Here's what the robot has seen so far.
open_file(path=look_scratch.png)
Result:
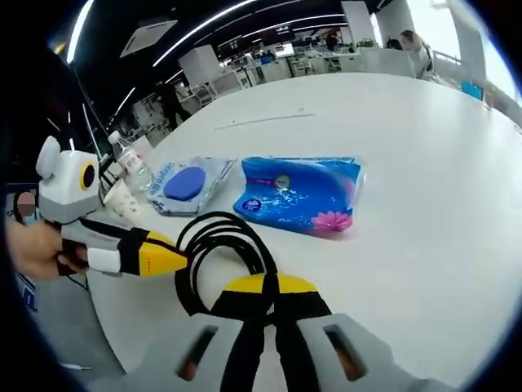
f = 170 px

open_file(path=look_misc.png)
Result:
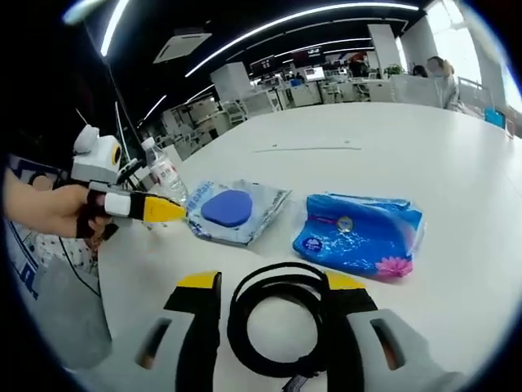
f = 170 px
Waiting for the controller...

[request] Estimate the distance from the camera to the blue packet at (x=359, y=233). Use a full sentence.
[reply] Measured from the camera, the blue packet at (x=359, y=233) is 16.5 centimeters away.
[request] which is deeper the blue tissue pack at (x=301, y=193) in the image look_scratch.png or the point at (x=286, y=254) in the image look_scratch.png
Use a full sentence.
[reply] Of the blue tissue pack at (x=301, y=193) in the image look_scratch.png and the point at (x=286, y=254) in the image look_scratch.png, the one with the larger depth is the blue tissue pack at (x=301, y=193) in the image look_scratch.png.
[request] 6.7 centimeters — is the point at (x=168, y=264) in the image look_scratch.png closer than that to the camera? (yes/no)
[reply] no
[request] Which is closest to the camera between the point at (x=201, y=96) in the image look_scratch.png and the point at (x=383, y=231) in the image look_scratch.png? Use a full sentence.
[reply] Of the two, the point at (x=201, y=96) in the image look_scratch.png and the point at (x=383, y=231) in the image look_scratch.png, the one nearest the camera is the point at (x=383, y=231) in the image look_scratch.png.
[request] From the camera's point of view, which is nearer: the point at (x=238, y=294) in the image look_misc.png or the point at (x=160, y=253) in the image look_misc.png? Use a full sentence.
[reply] From the camera's viewpoint, the closer of the point at (x=238, y=294) in the image look_misc.png and the point at (x=160, y=253) in the image look_misc.png is the point at (x=238, y=294) in the image look_misc.png.
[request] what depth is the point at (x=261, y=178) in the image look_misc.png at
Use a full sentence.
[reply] The point at (x=261, y=178) in the image look_misc.png appears at a camera distance of 34.8 centimeters.
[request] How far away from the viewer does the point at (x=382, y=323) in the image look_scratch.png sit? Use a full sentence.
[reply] The estimated depth of the point at (x=382, y=323) in the image look_scratch.png from the camera is 8.0 centimeters.
